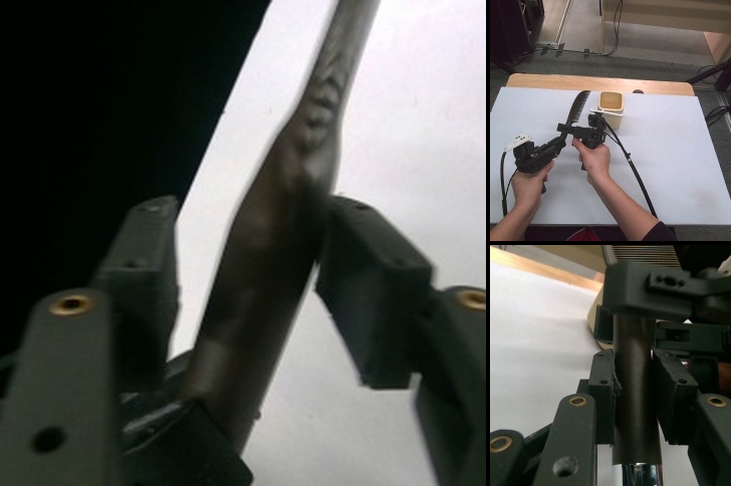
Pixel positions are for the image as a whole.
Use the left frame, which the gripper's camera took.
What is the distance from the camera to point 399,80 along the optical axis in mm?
251

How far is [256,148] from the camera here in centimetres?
33.4

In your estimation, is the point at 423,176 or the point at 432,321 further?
the point at 423,176

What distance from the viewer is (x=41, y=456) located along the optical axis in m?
0.048

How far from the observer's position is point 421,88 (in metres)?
0.235

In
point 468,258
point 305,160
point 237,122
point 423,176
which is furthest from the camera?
point 237,122

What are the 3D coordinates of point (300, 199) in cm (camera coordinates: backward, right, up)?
(-9.6, 1.2, 0.9)

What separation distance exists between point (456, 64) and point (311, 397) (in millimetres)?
180

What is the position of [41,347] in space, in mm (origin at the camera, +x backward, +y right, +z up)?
(-64, -30, -16)

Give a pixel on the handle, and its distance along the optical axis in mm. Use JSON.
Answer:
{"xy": [276, 244], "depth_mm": 96}

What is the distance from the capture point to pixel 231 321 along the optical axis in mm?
97

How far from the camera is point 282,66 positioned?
34.9cm

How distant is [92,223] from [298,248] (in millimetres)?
952

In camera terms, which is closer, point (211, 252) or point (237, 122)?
point (211, 252)

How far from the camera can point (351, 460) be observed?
186 mm

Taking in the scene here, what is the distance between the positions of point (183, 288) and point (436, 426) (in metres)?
0.280

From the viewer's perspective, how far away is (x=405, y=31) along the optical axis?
262mm
